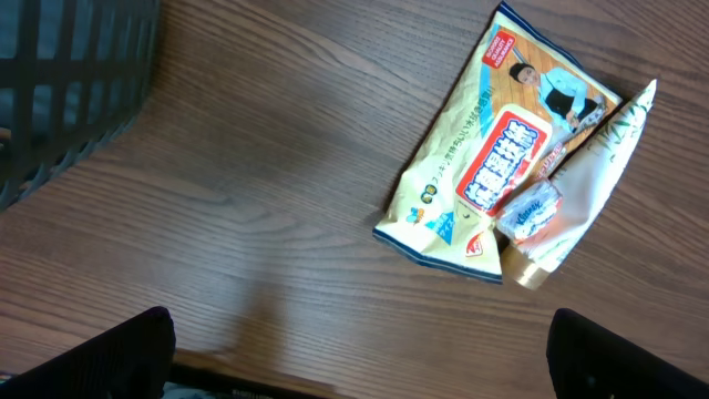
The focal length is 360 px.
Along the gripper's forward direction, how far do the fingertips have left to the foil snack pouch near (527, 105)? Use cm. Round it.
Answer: Close to 26 cm.
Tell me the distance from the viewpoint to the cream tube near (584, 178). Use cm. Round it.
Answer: That's 33 cm.
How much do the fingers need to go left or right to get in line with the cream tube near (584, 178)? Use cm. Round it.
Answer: 21 cm to the right.
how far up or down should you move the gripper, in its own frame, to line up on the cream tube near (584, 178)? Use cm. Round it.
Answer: Go 6 cm down.
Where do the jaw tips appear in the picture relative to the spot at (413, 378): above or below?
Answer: In the picture, the jaw tips are above the spot at (413, 378).
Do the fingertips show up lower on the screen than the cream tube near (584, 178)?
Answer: Yes.
